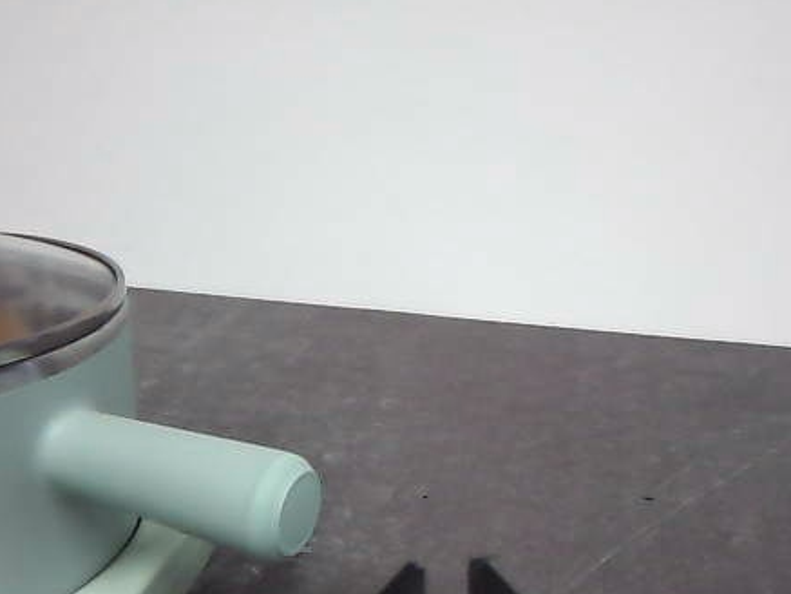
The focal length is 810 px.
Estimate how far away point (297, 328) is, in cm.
69.4
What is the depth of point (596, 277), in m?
0.726
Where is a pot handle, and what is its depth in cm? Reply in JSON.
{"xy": [250, 497], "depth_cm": 22.5}
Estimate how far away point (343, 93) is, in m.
0.693
